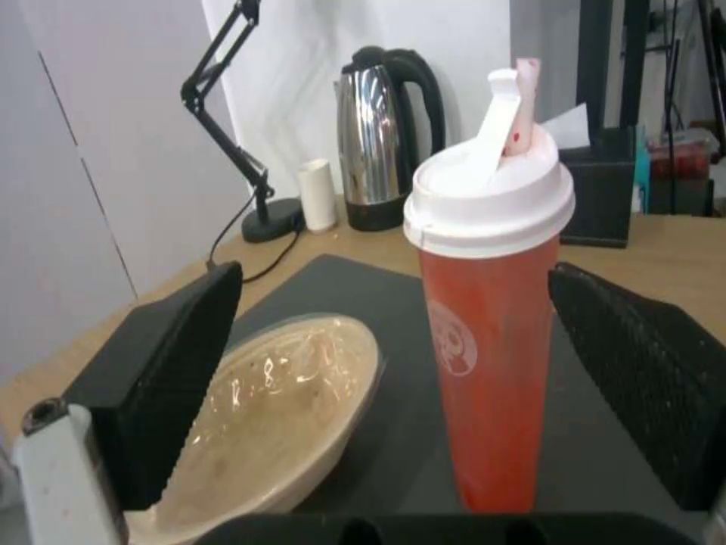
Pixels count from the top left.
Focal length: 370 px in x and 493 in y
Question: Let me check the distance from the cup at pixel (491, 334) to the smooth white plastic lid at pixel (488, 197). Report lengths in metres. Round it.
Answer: ~0.05 m.

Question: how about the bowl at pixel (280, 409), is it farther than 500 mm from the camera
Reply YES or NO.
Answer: NO.

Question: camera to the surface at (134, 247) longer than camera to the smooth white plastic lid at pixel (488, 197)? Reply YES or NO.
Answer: YES.

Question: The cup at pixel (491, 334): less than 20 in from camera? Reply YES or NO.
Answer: YES.

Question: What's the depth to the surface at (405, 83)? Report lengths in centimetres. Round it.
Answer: ~68 cm.

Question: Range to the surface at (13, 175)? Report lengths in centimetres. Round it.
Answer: ~90 cm.

